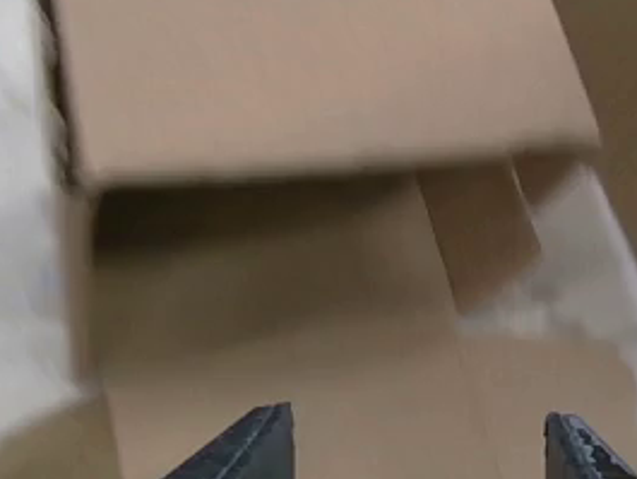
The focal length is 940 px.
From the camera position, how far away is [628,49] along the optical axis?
0.260 meters

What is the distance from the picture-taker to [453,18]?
19.9cm

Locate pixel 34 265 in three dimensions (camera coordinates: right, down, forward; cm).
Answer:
(-7.4, 0.7, 26.4)

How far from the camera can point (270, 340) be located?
0.267 metres

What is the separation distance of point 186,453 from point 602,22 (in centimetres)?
16.0

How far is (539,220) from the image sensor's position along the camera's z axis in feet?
0.998

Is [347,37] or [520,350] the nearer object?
[347,37]

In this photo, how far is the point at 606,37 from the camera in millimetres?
255

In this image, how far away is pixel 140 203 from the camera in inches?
10.94

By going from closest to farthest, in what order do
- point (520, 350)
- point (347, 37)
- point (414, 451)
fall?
1. point (347, 37)
2. point (414, 451)
3. point (520, 350)

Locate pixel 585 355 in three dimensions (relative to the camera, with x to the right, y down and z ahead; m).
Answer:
(0.084, 0.036, 0.286)

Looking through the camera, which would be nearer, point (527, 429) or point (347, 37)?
point (347, 37)

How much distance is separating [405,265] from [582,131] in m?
0.101

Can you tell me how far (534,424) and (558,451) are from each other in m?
0.149

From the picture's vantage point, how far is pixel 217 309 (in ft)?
0.880

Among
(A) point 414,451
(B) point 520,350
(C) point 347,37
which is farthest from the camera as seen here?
(B) point 520,350

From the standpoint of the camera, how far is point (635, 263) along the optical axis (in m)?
0.305

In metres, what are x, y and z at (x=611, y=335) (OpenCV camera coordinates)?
(0.094, 0.031, 0.291)

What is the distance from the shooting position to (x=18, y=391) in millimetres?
249

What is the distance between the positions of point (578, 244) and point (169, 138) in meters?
0.173

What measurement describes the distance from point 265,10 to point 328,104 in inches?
0.92

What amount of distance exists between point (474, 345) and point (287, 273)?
0.060m
